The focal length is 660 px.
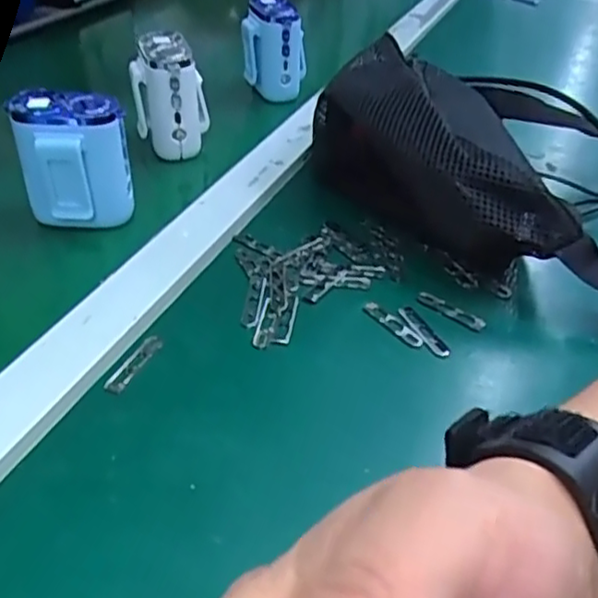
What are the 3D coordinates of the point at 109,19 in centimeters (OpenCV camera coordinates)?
(-26.3, -38.7, 91.9)

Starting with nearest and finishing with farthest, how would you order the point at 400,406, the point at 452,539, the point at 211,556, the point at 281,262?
the point at 452,539, the point at 211,556, the point at 400,406, the point at 281,262

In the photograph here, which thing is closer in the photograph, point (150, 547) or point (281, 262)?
point (150, 547)

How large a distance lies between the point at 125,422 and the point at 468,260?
22.6cm

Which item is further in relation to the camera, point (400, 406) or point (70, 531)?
point (400, 406)

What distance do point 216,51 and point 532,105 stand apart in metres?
0.727

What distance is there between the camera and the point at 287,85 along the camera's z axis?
63.7cm

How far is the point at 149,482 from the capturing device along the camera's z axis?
29.2 cm

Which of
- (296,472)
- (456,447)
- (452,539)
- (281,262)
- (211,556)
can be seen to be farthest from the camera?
(281,262)

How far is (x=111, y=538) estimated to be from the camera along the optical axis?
27.0cm

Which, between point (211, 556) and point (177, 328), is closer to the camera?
point (211, 556)

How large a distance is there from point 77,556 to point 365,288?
22.1cm

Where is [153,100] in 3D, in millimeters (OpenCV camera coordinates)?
(-114, -155, 518)

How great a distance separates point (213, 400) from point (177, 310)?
0.073m

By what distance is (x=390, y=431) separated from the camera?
31.9 cm

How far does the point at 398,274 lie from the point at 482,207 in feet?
0.217

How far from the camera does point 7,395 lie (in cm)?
32.5

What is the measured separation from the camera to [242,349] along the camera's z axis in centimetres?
36.2

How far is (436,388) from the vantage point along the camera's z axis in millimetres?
341

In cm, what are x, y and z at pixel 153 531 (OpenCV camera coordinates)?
(-6.0, 9.5, 27.3)

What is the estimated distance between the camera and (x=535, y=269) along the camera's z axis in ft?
1.378

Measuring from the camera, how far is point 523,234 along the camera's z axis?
379 millimetres

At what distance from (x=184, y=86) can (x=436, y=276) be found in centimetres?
24.8
